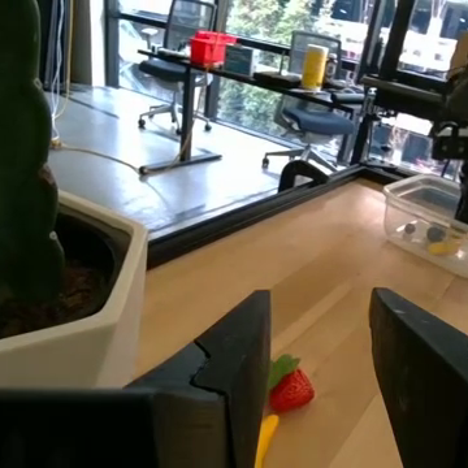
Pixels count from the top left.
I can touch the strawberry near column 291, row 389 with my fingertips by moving 0.2 in to the left, 5.6 in down and 5.6 in forward.
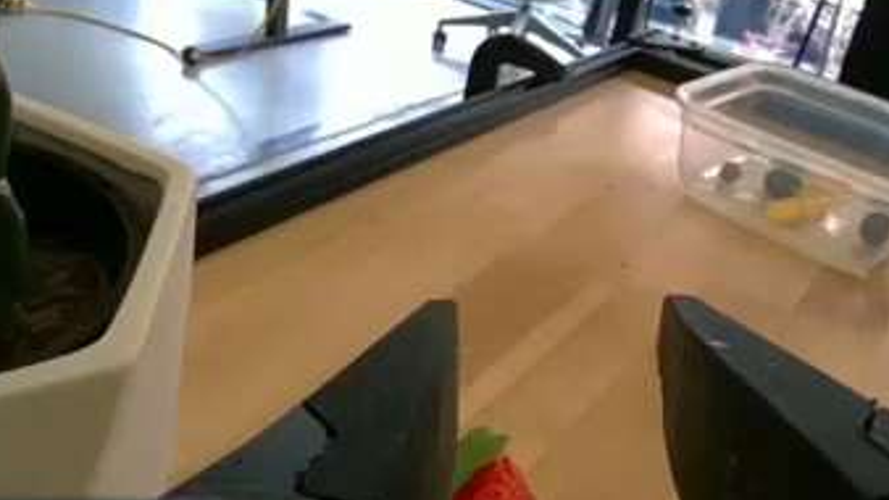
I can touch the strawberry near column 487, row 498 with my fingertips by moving 0.3 in to the left, 5.6 in down and 5.6 in forward.
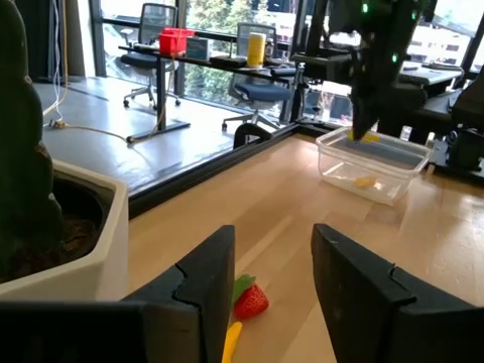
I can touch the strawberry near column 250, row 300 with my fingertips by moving 0.2 in to the left, 5.6 in down and 5.6 in forward.
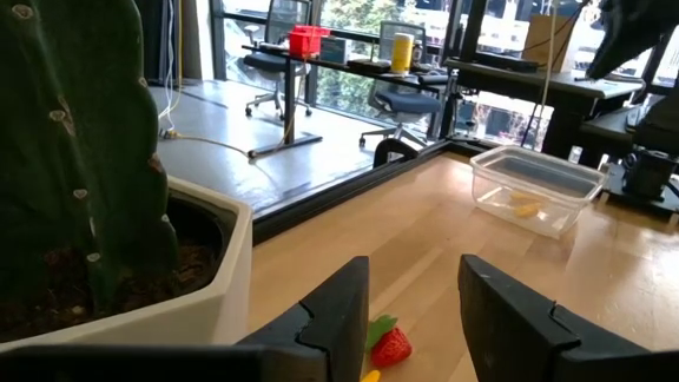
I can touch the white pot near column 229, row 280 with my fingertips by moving 2.7 in to the left, 0.8 in down and 1.3 in forward.
